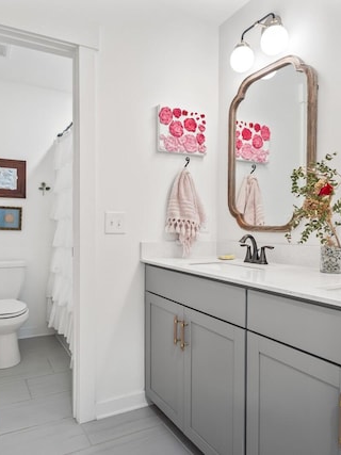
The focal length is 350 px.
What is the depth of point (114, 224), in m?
1.959
